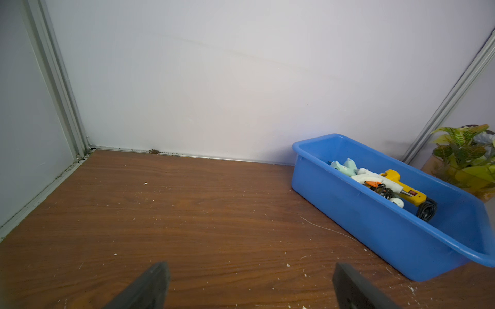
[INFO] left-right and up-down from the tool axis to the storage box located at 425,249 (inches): right: 12.4, down: 6.7
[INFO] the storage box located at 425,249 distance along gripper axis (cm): 14.9
